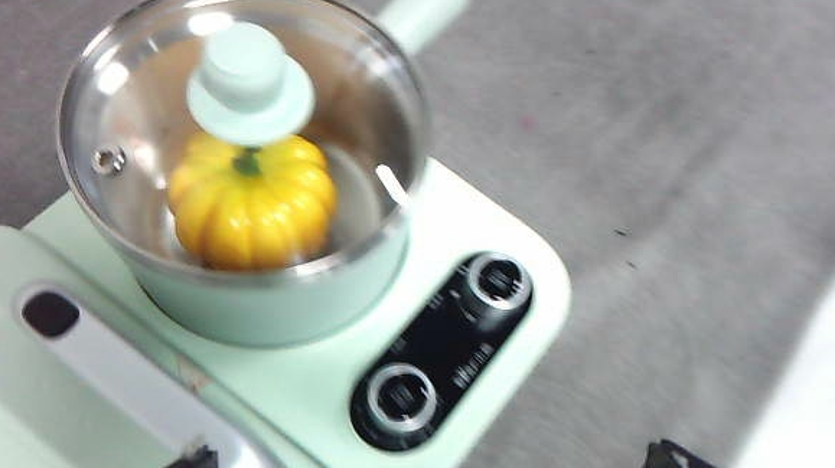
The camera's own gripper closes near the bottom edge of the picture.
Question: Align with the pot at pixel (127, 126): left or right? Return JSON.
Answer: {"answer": "left"}

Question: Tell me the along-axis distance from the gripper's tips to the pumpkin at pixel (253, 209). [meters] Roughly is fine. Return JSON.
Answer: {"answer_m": 0.19}

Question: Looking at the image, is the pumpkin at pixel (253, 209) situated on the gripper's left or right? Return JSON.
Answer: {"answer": "left"}

